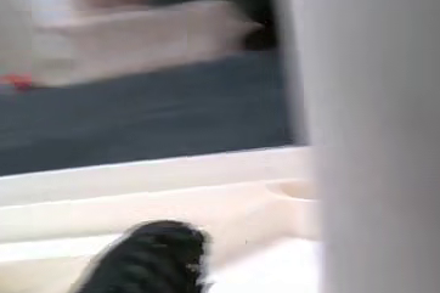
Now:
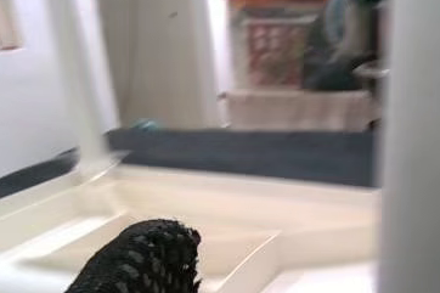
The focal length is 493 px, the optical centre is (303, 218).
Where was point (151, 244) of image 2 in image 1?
on the gripper
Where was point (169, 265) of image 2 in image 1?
on the gripper
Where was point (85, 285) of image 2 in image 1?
on the gripper
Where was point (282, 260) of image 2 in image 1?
out of view
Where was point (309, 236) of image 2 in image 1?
hidden
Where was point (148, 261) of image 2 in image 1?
on the gripper
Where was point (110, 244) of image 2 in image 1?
on the gripper
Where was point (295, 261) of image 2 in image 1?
out of view
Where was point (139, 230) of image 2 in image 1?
on the gripper
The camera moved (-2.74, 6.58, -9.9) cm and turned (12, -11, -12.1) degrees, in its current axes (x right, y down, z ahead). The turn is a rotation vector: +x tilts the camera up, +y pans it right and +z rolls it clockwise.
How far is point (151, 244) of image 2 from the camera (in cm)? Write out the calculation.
In image 1: it moves with the camera, so can't triangulate
Depth by eye ~ 8.2 cm
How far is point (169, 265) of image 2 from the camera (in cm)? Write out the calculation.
In image 1: it moves with the camera, so can't triangulate
Depth by eye ~ 8.5 cm
